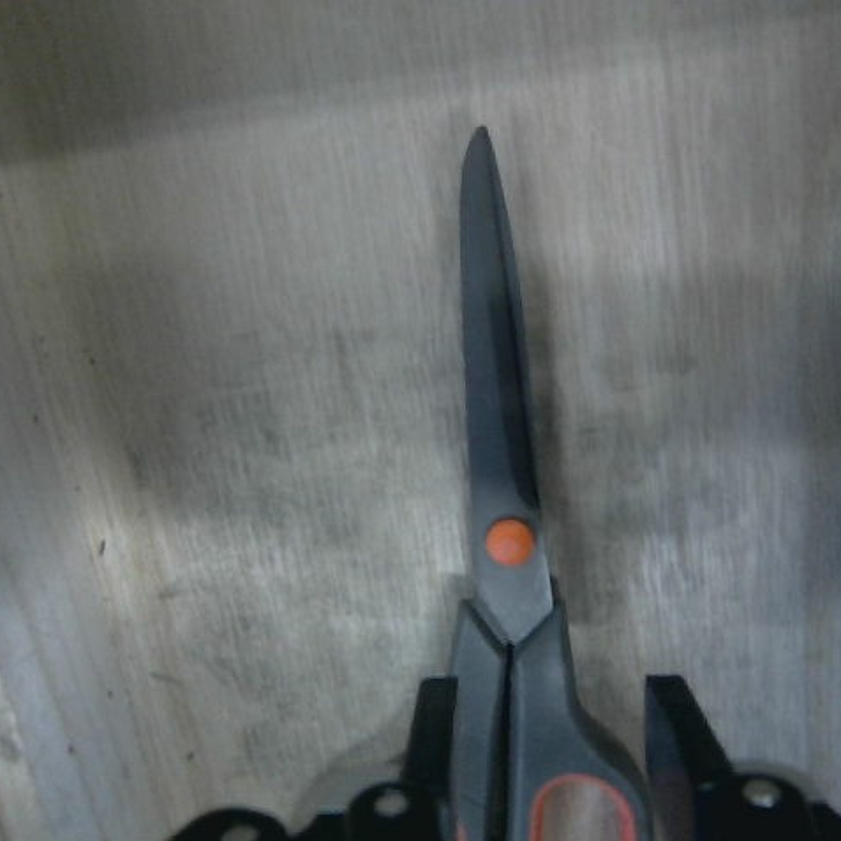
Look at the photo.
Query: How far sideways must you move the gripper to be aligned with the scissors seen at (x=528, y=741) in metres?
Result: Left 0.004 metres.
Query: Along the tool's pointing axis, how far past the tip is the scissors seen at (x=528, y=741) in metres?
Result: 0.013 metres.
